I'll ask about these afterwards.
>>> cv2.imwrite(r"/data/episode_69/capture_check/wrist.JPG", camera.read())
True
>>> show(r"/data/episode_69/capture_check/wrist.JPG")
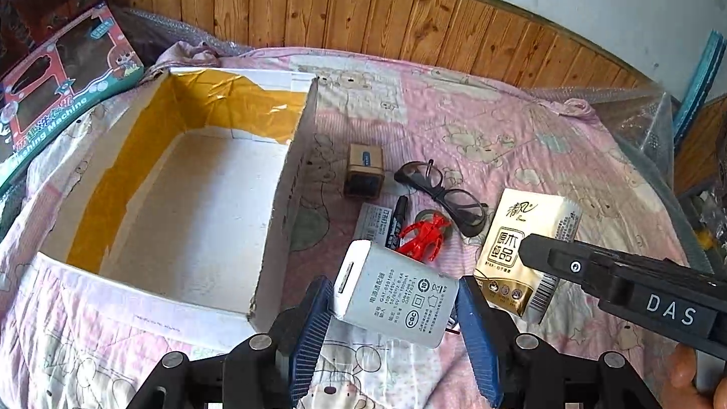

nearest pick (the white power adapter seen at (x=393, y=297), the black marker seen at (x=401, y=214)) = white power adapter
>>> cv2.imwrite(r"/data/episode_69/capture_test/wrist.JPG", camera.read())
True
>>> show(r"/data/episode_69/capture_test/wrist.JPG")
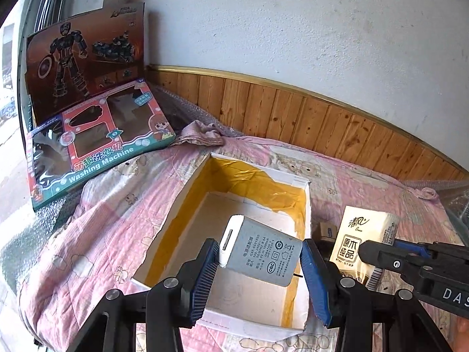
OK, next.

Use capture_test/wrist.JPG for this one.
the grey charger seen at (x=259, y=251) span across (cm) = 2.9
